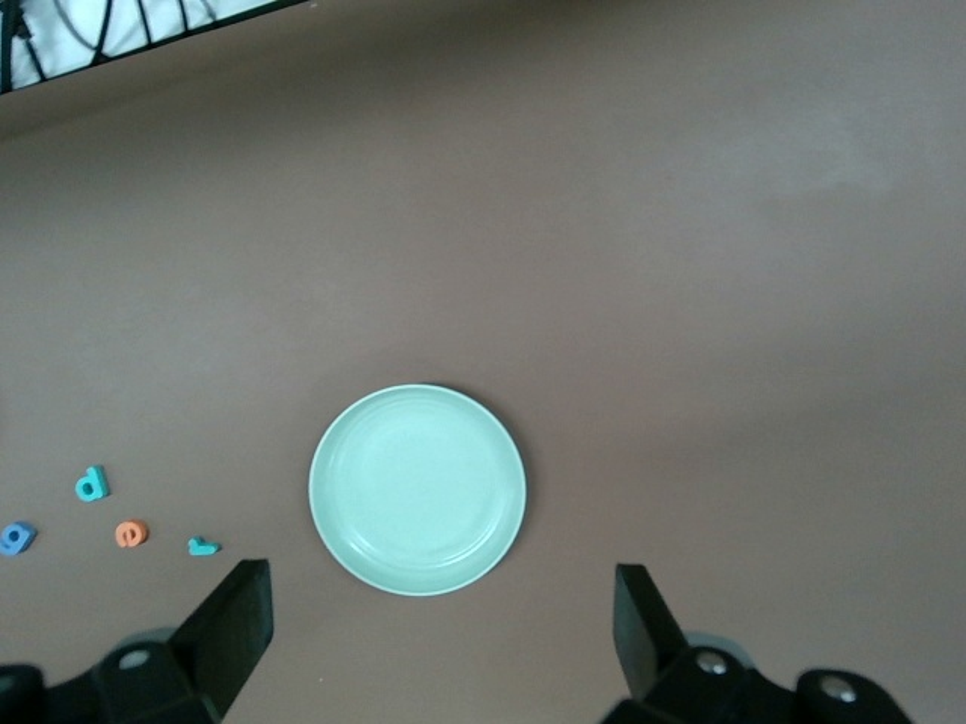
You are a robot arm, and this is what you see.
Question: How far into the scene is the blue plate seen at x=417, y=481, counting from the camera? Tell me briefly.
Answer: 0.555 m.

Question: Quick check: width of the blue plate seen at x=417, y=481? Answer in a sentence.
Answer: I'd put it at 0.198 m.

